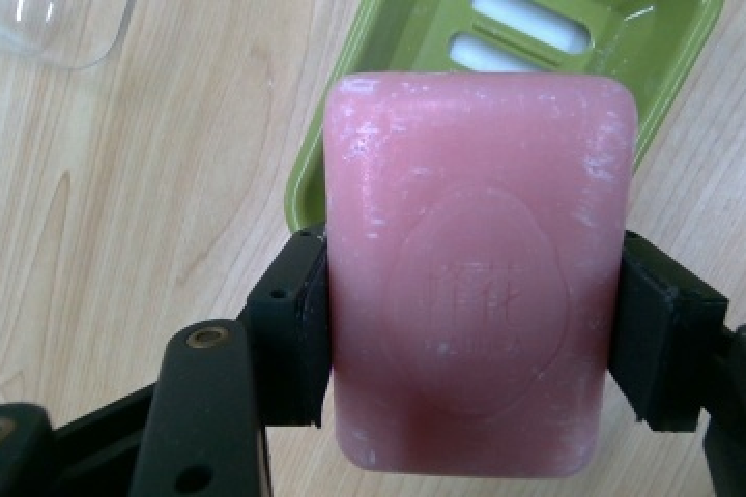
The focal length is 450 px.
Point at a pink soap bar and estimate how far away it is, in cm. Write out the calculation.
Position in the image: (479, 160)
Edge pixels: (330, 273), (616, 276)
Size in pixels = √((616 - 330)² + (276 - 273)²) = 286 px
Real size ≈ 4.8 cm
Depth = focal length · real size / size in pixels = 450 · 4.8 / 286 = 7.6 cm
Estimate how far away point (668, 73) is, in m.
0.124
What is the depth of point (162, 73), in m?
0.170
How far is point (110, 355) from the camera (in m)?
0.191
